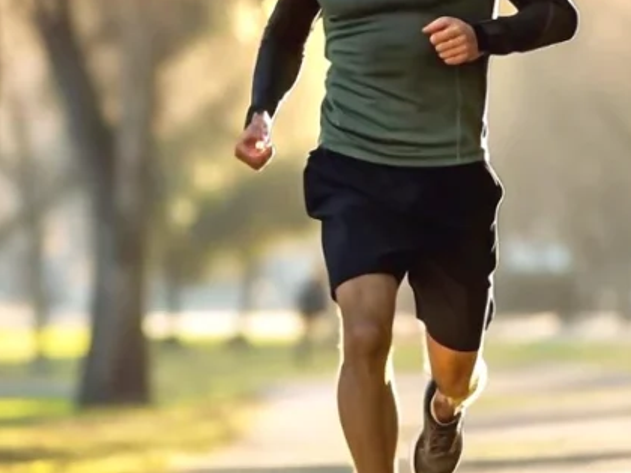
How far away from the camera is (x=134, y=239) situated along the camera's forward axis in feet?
113

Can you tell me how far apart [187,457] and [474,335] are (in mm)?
13517

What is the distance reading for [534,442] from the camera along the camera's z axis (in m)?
23.5

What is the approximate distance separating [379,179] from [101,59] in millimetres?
33009

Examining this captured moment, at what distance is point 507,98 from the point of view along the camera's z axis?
3006 inches

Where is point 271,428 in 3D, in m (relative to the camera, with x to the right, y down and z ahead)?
(-0.38, 1.64, 27.59)

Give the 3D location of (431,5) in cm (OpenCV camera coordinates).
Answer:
(33, -66, 912)

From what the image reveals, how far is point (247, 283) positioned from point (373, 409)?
65.8 m

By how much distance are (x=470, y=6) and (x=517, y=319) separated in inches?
2650

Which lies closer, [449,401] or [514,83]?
[449,401]

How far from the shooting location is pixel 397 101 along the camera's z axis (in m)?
9.19

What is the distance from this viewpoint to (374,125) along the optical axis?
9.24 m

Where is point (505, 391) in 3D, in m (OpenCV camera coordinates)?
(2.15, 1.75, 36.50)

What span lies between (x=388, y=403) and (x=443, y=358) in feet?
1.46

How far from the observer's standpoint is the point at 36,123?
7474cm

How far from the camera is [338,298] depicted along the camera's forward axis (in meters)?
9.39

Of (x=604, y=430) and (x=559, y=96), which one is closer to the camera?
(x=604, y=430)

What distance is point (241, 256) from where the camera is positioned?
66.0m

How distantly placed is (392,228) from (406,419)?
17.3m

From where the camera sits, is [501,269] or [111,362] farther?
[501,269]

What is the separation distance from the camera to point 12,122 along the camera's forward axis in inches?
2398

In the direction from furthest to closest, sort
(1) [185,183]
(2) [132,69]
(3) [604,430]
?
(1) [185,183], (2) [132,69], (3) [604,430]

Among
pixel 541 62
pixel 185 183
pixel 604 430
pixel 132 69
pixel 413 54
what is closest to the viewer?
pixel 413 54
